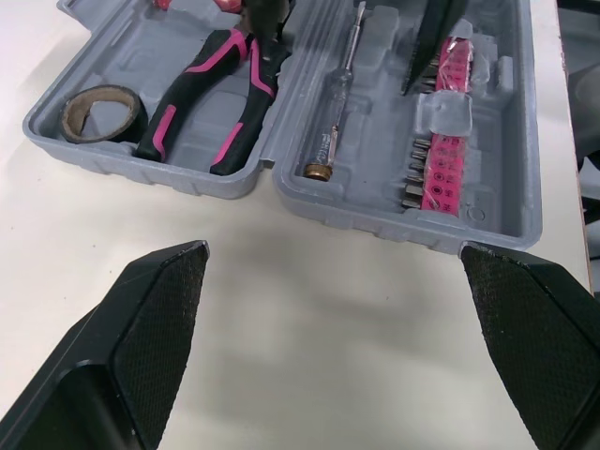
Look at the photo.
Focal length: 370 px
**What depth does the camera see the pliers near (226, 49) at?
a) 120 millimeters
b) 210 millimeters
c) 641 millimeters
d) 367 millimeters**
b)

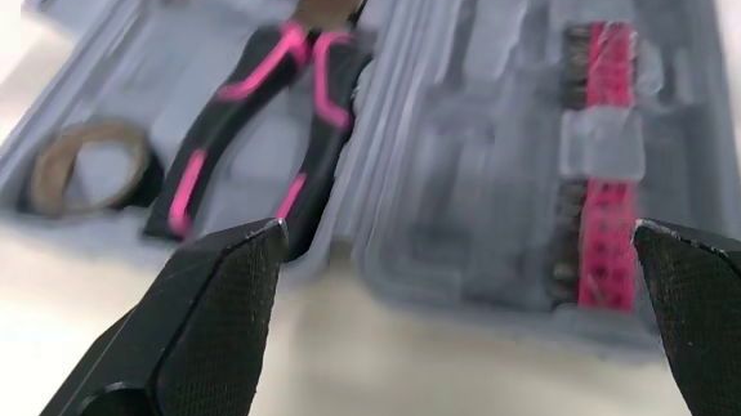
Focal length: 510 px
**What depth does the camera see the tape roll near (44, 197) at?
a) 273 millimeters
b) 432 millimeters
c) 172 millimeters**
c)

